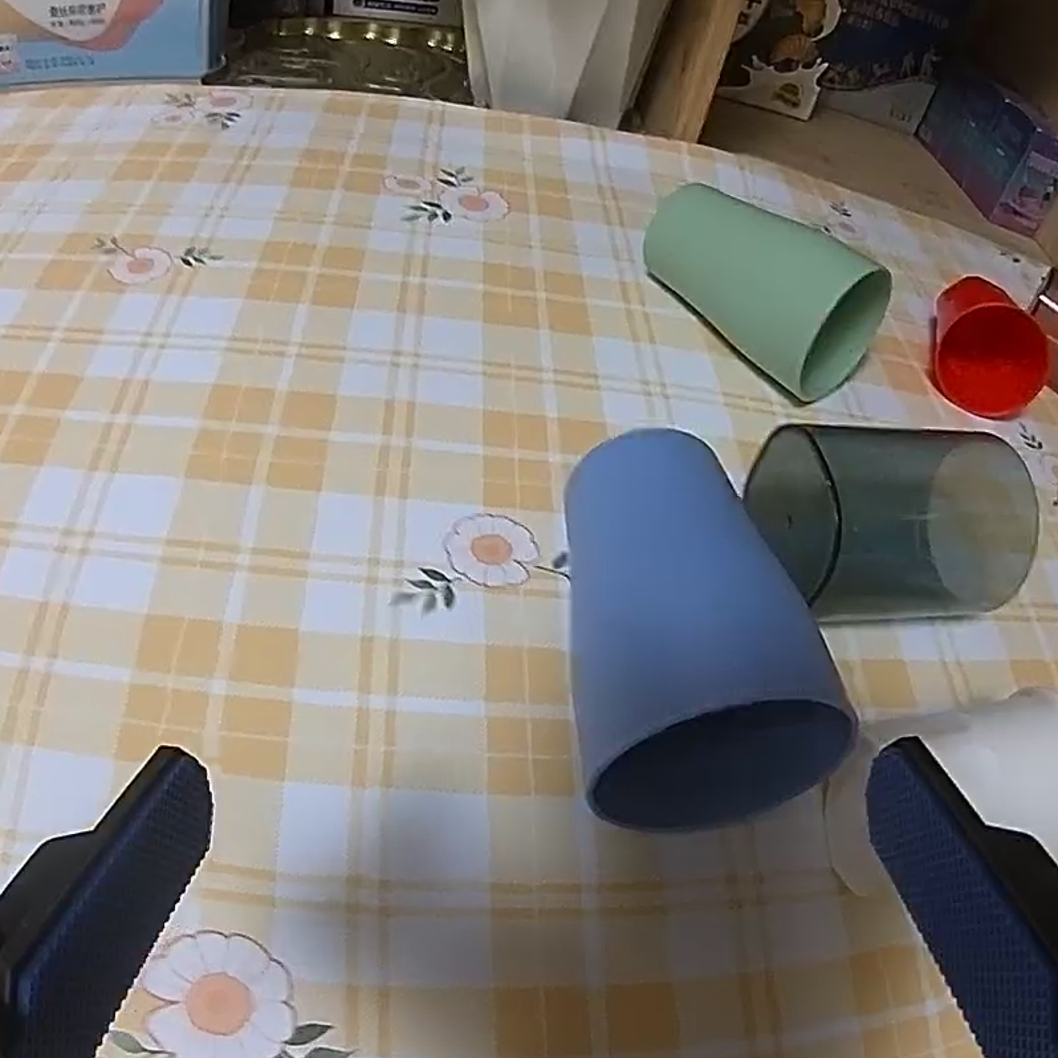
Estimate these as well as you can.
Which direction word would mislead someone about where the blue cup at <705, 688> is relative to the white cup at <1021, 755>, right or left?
right
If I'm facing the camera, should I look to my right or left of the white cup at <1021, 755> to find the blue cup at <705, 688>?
right
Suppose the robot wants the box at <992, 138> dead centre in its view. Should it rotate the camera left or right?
right
